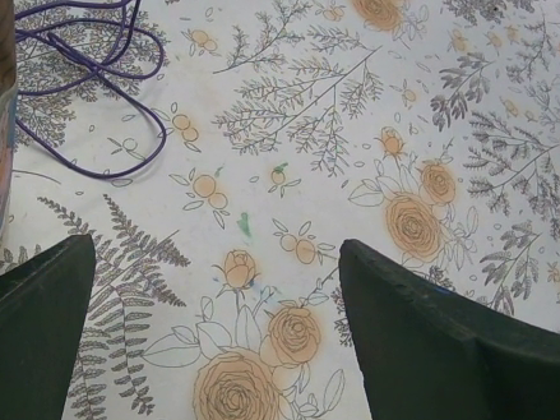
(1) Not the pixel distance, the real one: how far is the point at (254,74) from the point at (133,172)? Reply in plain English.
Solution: 101 millimeters or so.
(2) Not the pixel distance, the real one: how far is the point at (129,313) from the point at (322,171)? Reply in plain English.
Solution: 134 millimeters or so.
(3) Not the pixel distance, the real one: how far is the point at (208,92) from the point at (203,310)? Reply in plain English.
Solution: 118 millimeters or so.
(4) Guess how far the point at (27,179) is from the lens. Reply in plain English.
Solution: Looks like 205 millimeters.
